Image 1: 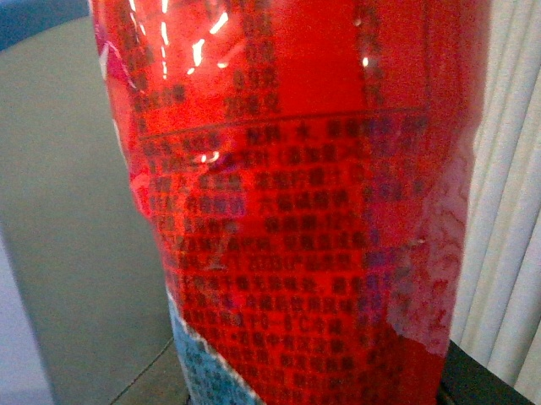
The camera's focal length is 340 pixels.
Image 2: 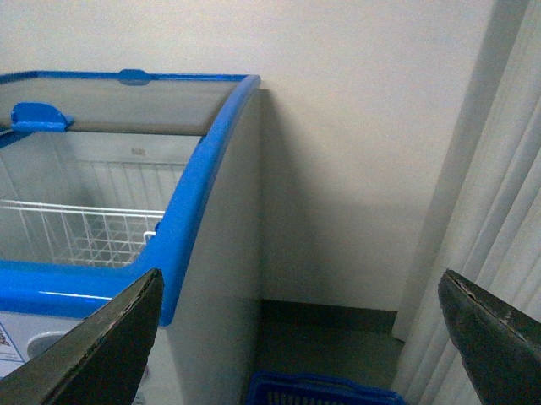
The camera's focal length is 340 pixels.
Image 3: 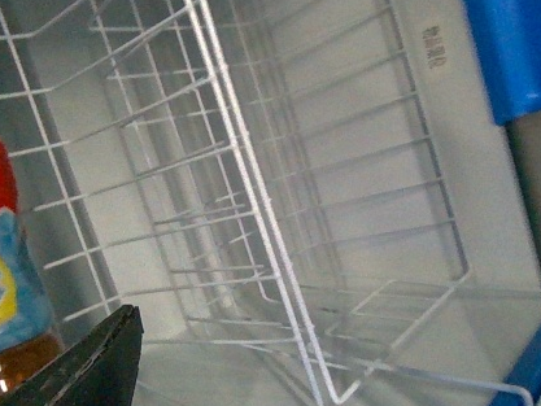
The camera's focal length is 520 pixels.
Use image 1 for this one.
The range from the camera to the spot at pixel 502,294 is 0.440 m.
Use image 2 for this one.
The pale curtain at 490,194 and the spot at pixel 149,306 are 0.552 m apart.
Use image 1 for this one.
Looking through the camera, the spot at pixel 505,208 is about 0.422 m away.
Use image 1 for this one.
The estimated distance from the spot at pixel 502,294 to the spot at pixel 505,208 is 0.116 m.
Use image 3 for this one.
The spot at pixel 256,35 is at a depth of 0.561 m.
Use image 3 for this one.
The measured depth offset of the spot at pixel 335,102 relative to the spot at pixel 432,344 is 0.138 m.
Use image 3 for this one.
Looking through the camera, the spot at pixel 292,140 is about 0.562 m away.
